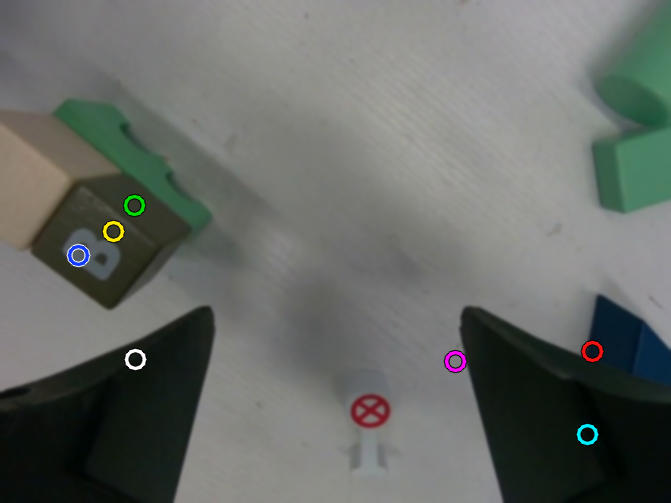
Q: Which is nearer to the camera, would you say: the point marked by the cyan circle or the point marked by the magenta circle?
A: The point marked by the cyan circle
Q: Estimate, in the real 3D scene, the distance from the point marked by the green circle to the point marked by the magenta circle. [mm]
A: 151 mm
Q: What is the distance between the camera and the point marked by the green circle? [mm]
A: 129 mm
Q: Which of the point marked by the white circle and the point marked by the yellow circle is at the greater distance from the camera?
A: The point marked by the yellow circle
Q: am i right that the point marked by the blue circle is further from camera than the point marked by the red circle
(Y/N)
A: N
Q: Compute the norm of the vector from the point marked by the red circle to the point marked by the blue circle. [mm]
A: 210 mm
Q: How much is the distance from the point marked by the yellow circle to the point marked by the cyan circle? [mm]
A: 128 mm
